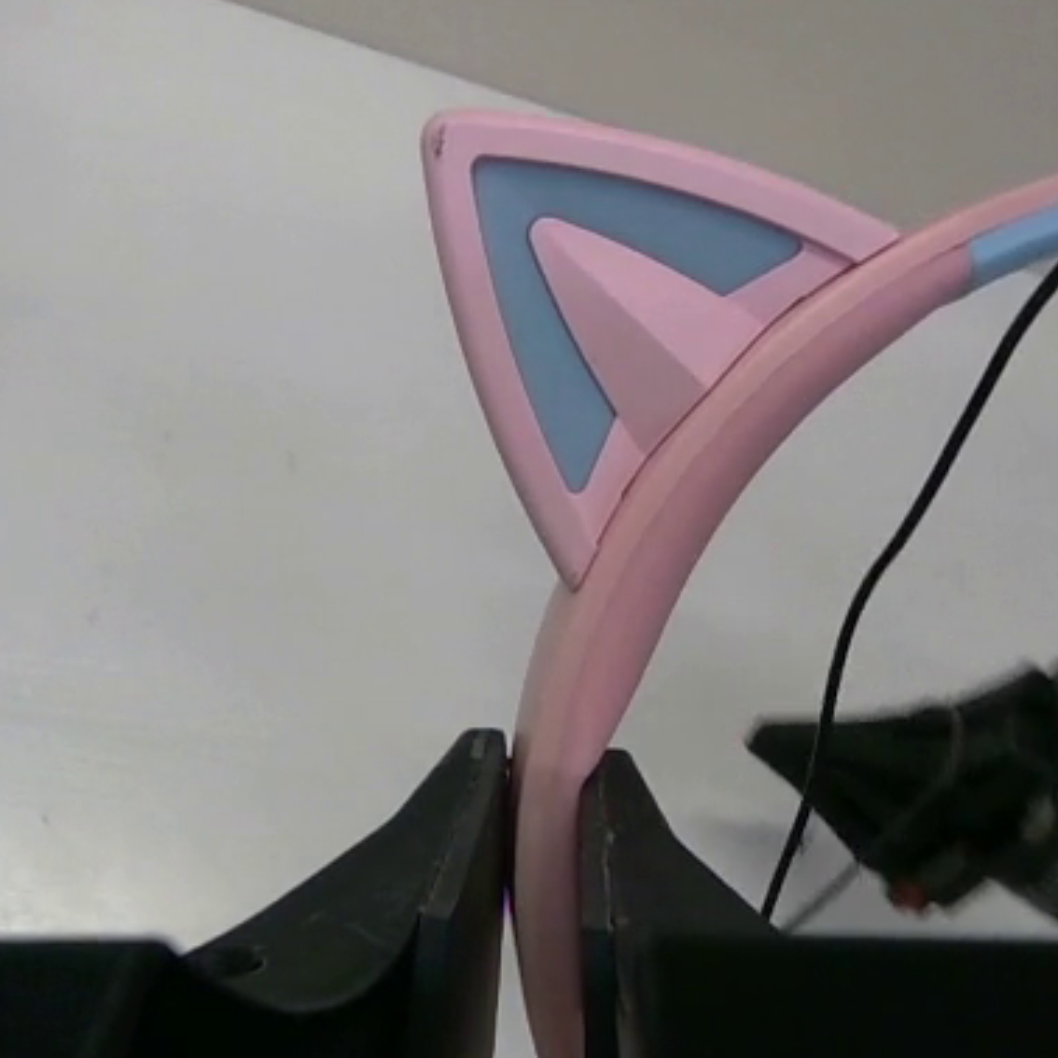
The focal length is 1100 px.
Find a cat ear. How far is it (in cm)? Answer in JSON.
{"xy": [619, 267], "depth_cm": 11.7}
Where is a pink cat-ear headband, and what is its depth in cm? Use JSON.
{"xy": [661, 303], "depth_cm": 11.8}
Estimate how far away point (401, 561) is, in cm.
58.9
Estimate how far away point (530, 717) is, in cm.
12.9
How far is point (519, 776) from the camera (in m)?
0.13
